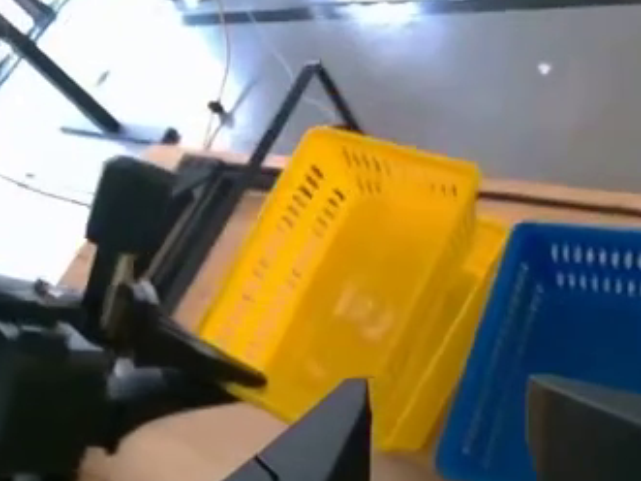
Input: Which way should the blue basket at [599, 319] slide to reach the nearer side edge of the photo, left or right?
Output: right
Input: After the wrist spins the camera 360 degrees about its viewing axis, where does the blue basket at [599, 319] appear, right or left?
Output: right
